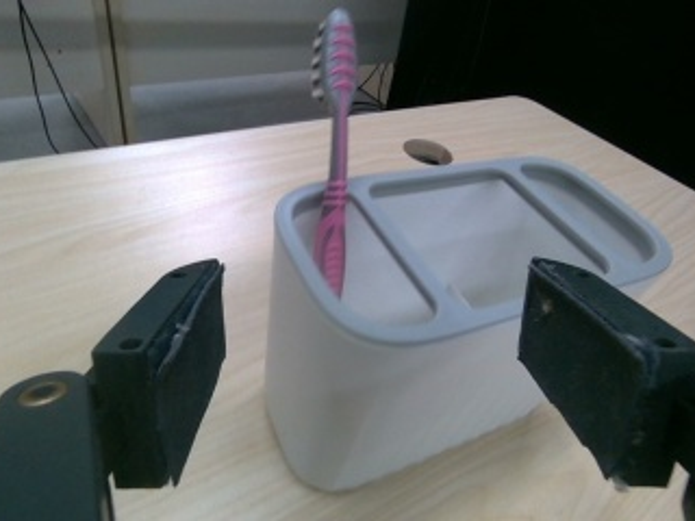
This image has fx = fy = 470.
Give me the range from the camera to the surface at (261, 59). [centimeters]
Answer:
155.7
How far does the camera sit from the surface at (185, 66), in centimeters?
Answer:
140.9
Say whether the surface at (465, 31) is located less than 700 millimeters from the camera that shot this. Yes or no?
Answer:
No
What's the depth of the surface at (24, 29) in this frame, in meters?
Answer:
1.087
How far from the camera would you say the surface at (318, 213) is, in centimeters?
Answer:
17.5
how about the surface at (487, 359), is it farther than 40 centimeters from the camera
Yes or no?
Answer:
No
